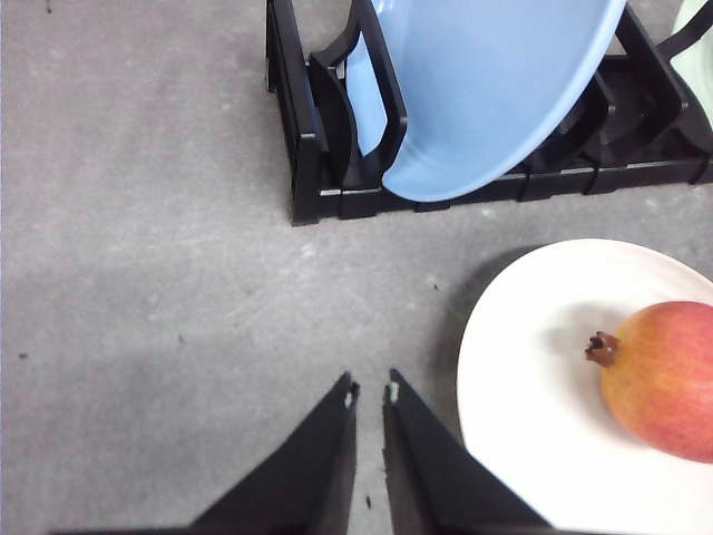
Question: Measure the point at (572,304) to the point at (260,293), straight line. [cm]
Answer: 18.9 centimetres

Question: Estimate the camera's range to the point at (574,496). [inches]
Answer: 10.3 inches

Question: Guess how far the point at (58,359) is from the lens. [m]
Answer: 0.253 metres

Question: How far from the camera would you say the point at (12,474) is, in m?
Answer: 0.228 metres

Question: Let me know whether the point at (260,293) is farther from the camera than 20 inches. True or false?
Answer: False

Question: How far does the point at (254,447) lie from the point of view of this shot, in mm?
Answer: 251 millimetres

